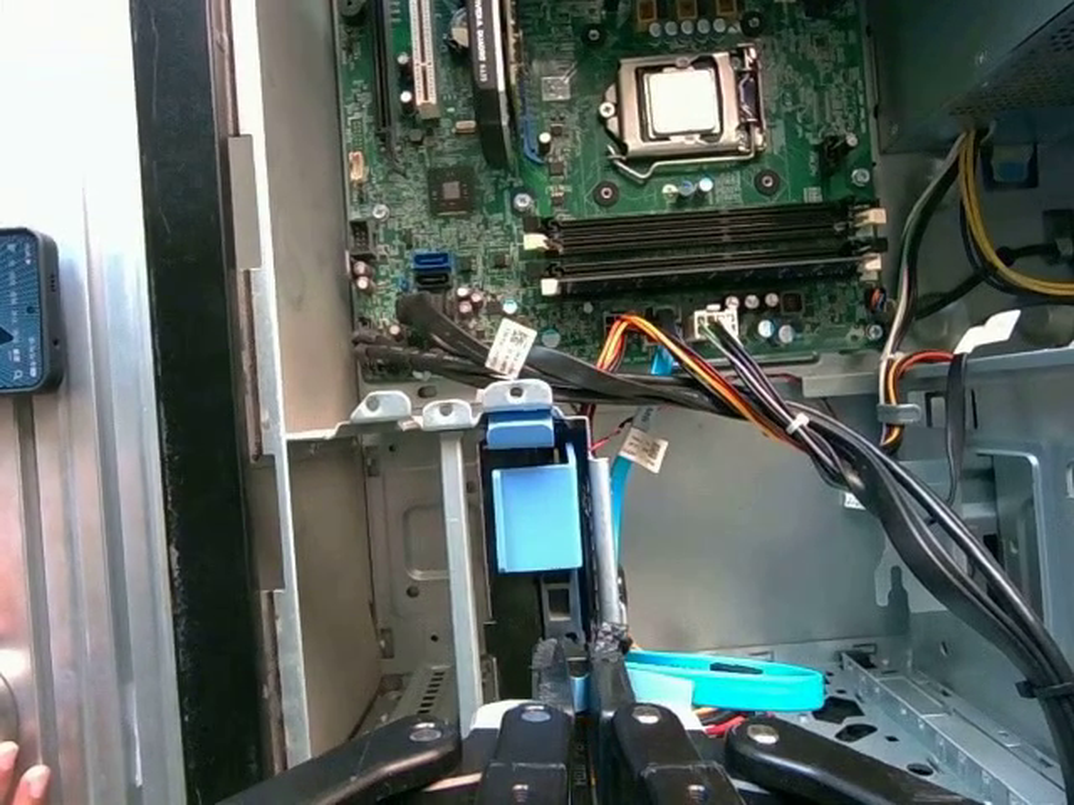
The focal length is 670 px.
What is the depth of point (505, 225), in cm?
30.6
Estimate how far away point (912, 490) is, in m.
0.232
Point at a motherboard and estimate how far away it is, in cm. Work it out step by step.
Location: (568, 163)
Endpoints: (349, 181), (873, 181)
Apparent size = 873 - 349 = 524 px
Physical size: about 24.1 cm
Depth = focal length * physical size / apparent size = 670 * 24.1 / 524 = 30.8 cm
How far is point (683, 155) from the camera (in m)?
0.303
